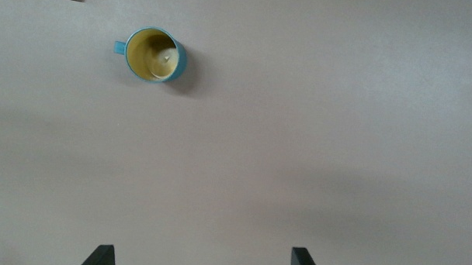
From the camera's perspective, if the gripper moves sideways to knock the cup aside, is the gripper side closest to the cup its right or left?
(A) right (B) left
(B) left
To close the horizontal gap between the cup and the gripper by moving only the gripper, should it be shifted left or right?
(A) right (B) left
(B) left
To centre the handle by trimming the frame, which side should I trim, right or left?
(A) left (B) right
(B) right
